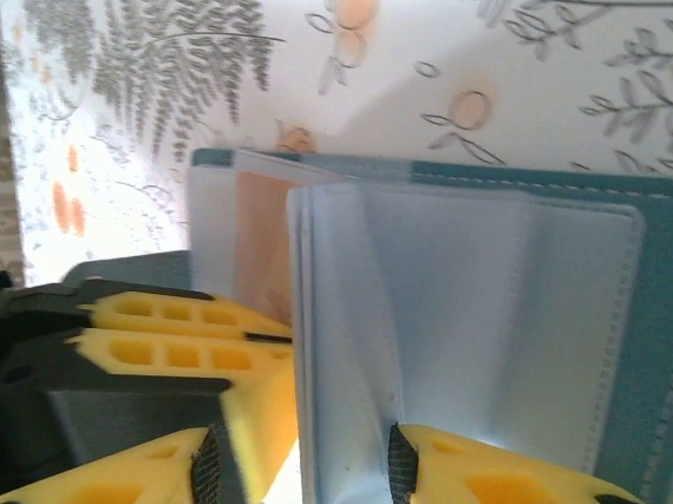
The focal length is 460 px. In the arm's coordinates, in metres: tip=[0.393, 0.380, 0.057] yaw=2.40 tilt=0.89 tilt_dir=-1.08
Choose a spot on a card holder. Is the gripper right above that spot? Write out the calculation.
Card holder: at (462, 312)
Spot straight below the gripper: (377, 410)
Error right in the picture ≈ 0.012 m
Error up in the picture ≈ 0.024 m
Picture right, in the arm's axes = (cos(yaw), sin(yaw)) = (cos(2.40), sin(2.40)) = (-0.737, 0.675)
Picture up, in the arm's axes = (-sin(yaw), cos(yaw)) = (-0.675, -0.737)
Move = error right × picture right + error up × picture up = 0.012 × (-0.737, 0.675) + 0.024 × (-0.675, -0.737) = (-0.025, -0.010) m
New position = tip + move = (0.393, 0.380) + (-0.025, -0.010) = (0.368, 0.370) m
Distance to move = √((-0.025)² + (-0.010)²) = 0.027 m
Lined up (within 0.02 m)? 0.027 ≥ 0.02, so no
